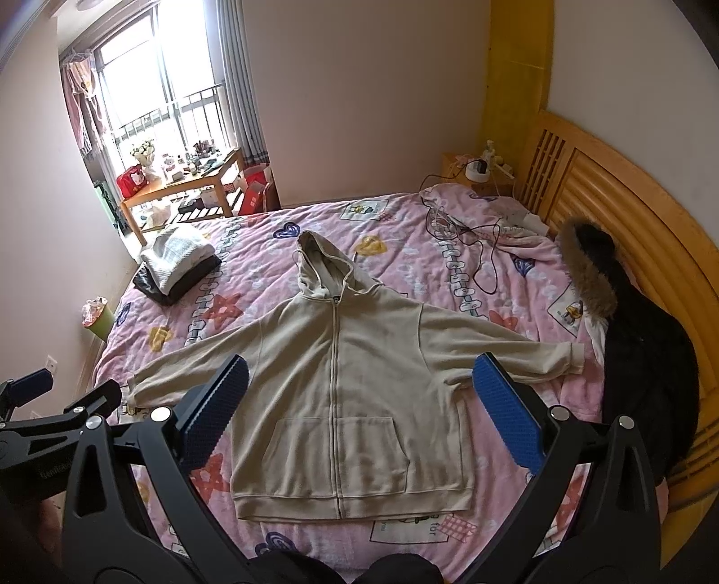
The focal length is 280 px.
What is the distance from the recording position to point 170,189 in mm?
1700

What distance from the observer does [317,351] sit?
2.507ft

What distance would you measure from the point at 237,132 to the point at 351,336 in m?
2.093

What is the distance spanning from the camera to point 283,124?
1.574m

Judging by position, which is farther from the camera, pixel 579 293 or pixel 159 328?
pixel 159 328

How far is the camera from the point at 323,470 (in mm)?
542

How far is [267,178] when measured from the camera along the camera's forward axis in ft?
6.950

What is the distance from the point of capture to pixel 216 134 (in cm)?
203.8

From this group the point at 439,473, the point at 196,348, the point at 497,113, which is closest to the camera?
the point at 439,473

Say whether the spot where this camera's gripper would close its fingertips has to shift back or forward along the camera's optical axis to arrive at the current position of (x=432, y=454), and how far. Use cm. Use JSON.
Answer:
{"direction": "forward", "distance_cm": 42.8}

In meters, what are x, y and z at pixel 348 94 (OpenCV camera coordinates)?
(-0.067, -1.175, 1.470)

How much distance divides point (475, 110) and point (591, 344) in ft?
5.543

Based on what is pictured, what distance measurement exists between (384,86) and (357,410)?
1757 mm

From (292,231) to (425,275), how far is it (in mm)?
595

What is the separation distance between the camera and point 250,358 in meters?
0.756

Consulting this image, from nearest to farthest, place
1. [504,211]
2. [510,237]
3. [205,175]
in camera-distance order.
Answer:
[510,237]
[504,211]
[205,175]

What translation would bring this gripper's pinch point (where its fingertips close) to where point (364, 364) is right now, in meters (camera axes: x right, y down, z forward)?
(0.012, 0.193, 0.610)

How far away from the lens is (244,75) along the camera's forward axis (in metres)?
1.602

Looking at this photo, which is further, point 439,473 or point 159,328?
point 159,328

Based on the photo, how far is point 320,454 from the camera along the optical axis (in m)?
0.569

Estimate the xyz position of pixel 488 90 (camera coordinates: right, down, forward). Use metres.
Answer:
(0.880, -1.294, 1.421)

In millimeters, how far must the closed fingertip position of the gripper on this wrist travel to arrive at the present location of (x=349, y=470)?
580

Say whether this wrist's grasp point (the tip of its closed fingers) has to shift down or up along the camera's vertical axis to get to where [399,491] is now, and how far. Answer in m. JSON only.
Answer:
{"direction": "down", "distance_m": 0.452}

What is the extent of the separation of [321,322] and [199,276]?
581 mm

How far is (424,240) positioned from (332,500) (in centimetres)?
95.2

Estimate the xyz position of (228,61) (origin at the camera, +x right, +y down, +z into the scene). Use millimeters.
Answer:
(-1012, -1694, 1468)

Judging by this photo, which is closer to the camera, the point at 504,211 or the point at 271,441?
the point at 271,441
